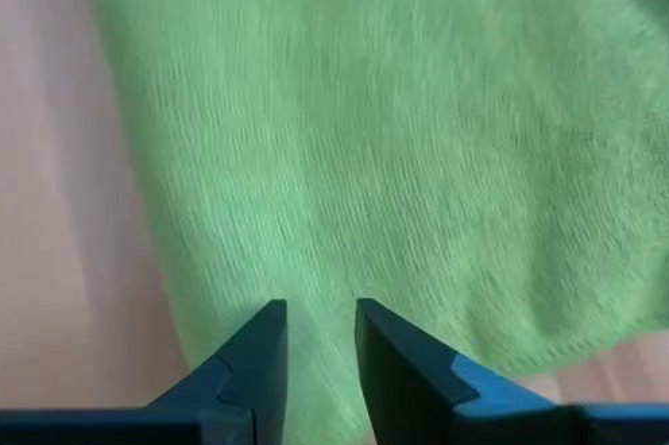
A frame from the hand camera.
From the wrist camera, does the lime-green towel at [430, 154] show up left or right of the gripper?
Right
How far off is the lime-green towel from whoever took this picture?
13.4 cm
